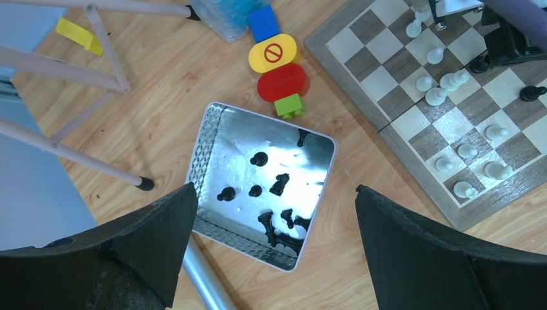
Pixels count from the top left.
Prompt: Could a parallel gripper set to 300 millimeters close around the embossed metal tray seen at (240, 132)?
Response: Yes

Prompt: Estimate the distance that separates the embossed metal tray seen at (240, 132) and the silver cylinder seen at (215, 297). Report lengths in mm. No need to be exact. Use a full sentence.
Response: The segment joining the embossed metal tray seen at (240, 132) and the silver cylinder seen at (215, 297) has a length of 230 millimeters.

